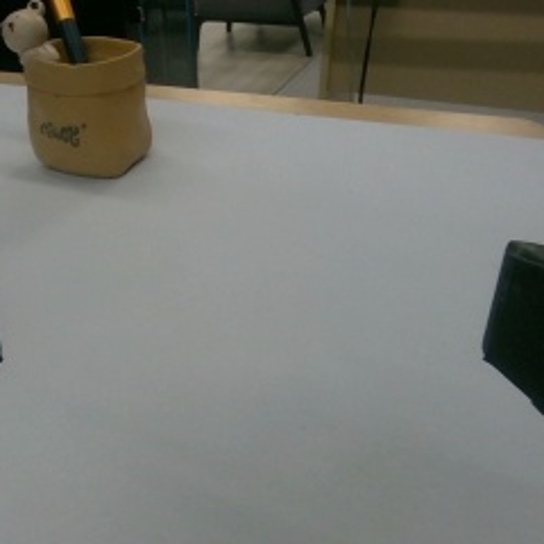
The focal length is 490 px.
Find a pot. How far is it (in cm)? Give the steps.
Pixel: (87, 105)
Endpoints: (29, 113), (146, 103)
Apparent span = sqrt((146 - 29)^2 + (113 - 103)^2) = 117 px
Actual span: about 7.8 cm
Depth = focal length * actual span / apparent span = 490 * 7.8 / 117 = 32.7 cm
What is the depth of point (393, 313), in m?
0.21
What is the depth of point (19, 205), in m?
0.31
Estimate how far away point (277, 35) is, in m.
3.70
